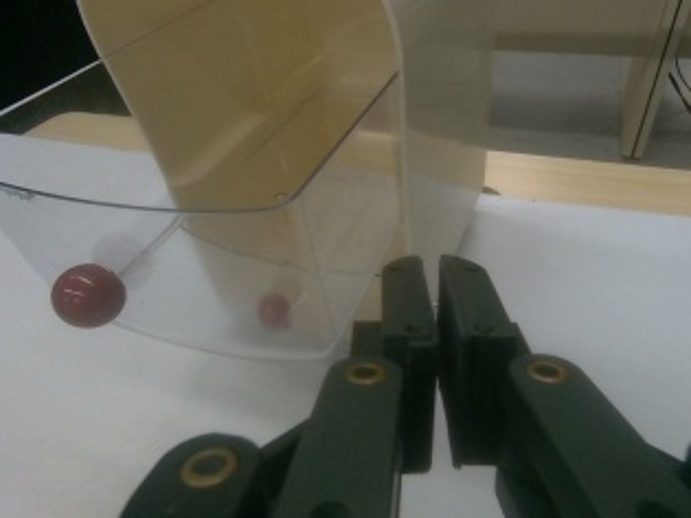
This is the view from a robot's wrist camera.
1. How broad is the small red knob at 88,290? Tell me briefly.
About 17 millimetres across.
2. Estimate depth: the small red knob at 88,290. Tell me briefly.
It's about 122 millimetres away.
